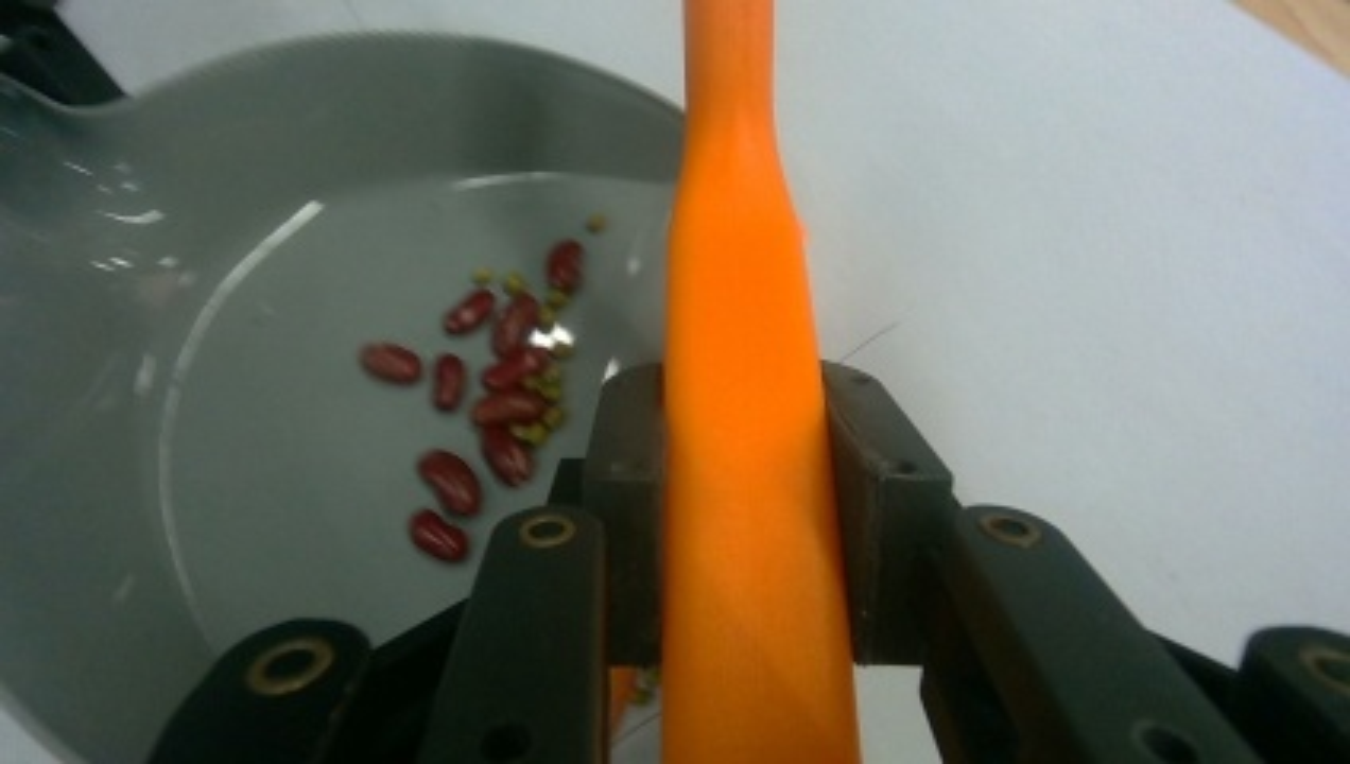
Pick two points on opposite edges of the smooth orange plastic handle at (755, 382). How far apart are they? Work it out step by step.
True size ≈ 2.1 cm
Opposite edges: (667, 382), (819, 382)
Apparent size = 819 − 667 = 152 px
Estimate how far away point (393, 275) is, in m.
0.182
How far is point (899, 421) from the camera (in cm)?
8.8
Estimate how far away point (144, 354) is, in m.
0.165
